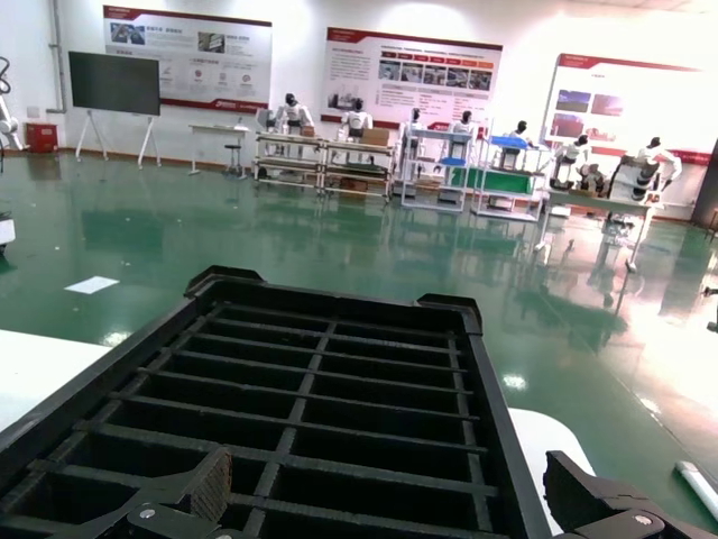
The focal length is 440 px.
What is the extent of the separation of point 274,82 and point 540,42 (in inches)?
148.69

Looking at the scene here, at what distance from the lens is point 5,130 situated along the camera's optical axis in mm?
2834

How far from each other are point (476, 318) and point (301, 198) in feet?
18.01

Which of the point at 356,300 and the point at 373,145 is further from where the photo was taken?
the point at 373,145

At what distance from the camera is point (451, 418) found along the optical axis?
0.36m

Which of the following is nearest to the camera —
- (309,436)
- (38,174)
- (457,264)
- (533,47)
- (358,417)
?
(309,436)

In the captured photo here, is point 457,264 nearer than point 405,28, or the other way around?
point 457,264

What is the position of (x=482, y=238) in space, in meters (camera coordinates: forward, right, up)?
(4.838, 1.337, 0.370)

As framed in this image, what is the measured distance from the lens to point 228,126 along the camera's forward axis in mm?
6546

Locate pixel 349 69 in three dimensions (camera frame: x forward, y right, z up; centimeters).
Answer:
(632.0, -17.2, 293.1)

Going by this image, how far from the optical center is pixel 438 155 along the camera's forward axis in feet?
19.66

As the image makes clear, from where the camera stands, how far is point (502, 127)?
6323 mm

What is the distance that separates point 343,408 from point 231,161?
679.3cm

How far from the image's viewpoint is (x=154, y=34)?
619.1 cm

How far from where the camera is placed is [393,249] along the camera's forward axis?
4012 millimetres

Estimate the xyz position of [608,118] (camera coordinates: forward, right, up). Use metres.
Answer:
(6.017, 3.416, 2.124)

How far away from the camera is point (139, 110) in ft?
19.56

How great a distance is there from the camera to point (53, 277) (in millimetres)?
2714

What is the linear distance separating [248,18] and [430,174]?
3.42 metres

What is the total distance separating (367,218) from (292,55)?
9.832 feet

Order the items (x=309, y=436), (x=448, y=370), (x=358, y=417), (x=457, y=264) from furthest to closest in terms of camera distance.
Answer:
1. (x=457, y=264)
2. (x=448, y=370)
3. (x=358, y=417)
4. (x=309, y=436)

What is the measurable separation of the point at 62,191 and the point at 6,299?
9.720 feet

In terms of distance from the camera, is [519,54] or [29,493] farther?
[519,54]
